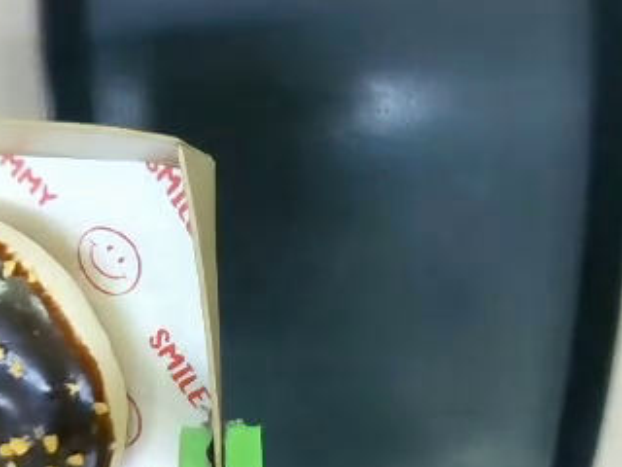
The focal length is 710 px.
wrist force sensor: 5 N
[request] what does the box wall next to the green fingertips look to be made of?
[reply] It looks like thin cardboard.
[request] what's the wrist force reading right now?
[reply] 5 N
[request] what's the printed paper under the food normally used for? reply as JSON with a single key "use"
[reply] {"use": "lining food packaging to keep it clean and absorb grease"}
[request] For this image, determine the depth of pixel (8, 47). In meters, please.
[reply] around 0.327 m
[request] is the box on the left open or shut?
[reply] open
